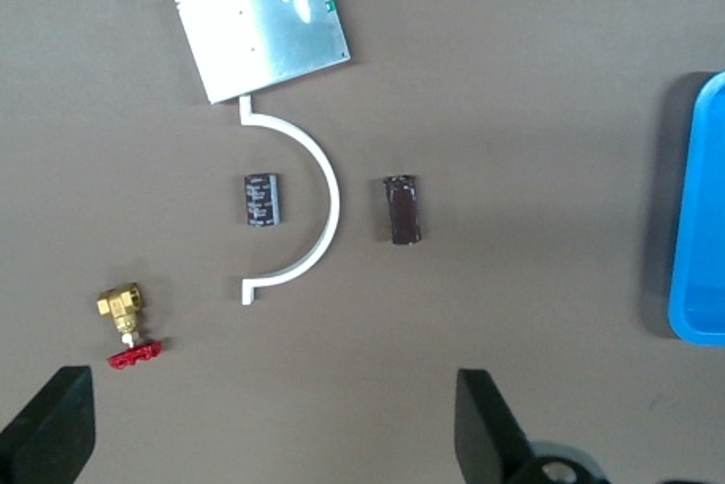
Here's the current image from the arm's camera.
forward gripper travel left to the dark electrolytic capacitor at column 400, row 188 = 16 inches
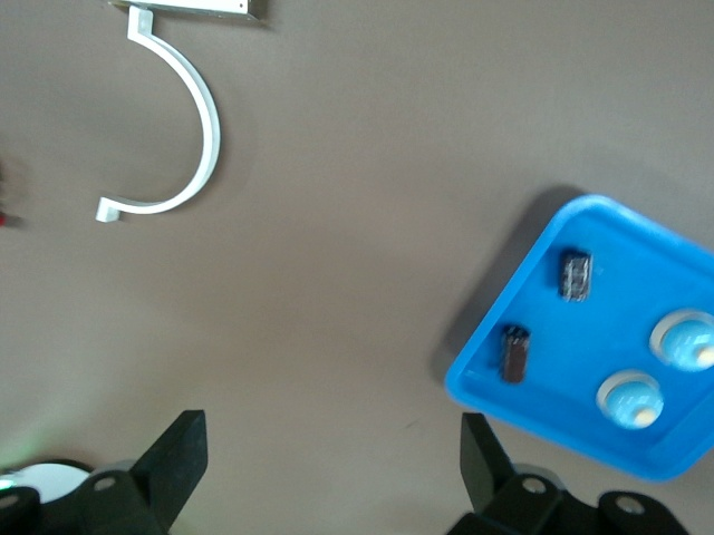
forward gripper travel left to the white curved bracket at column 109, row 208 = 11 inches
